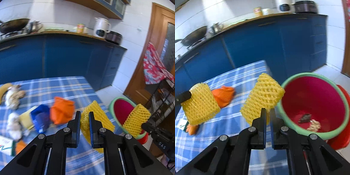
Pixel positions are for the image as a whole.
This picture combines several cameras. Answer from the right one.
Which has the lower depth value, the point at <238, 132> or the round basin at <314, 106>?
The point at <238, 132>.

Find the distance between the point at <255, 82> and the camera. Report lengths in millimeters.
Approximately 350 millimeters.

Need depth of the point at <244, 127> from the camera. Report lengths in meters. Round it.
Approximately 0.22 meters.

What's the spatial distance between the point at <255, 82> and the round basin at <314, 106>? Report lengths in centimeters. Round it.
Approximately 29 centimeters.

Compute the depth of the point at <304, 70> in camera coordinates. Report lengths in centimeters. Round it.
Approximately 105 centimeters.

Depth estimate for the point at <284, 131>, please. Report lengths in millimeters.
Approximately 72 millimeters.

